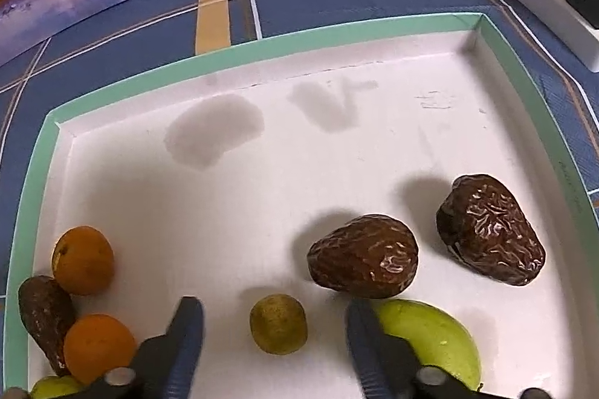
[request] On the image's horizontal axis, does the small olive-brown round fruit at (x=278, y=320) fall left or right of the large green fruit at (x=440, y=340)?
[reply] left
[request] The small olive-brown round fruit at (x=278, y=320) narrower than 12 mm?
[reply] No
